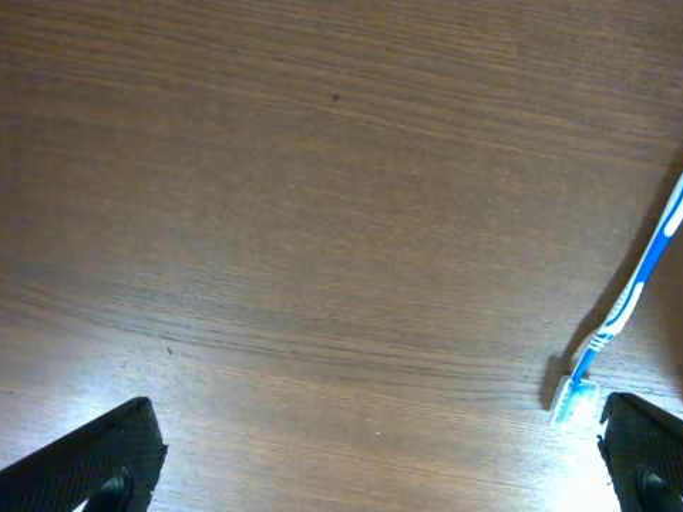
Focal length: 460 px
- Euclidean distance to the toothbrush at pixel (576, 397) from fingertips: 10 inches
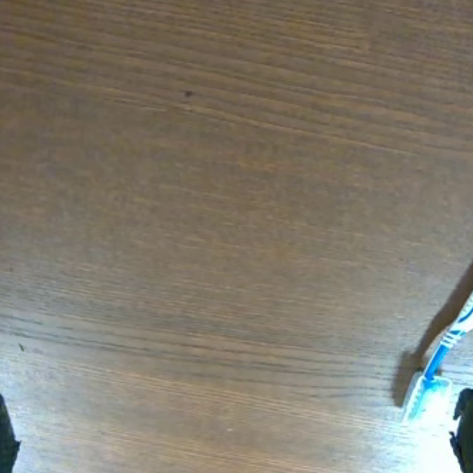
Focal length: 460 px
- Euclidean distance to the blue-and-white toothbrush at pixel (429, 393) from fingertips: 10 inches
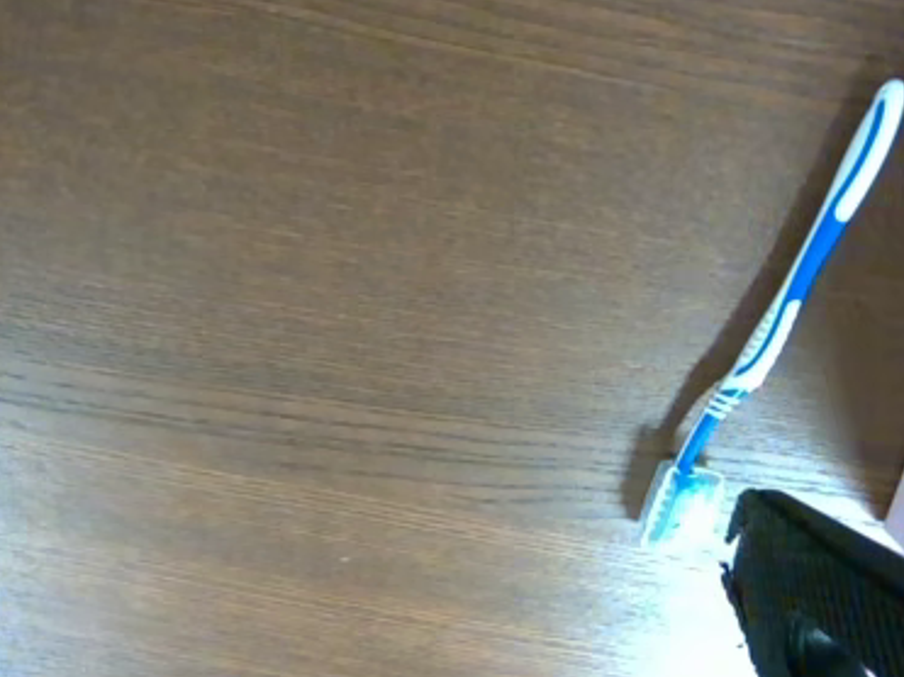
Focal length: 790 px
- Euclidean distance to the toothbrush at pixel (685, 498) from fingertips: 10 inches
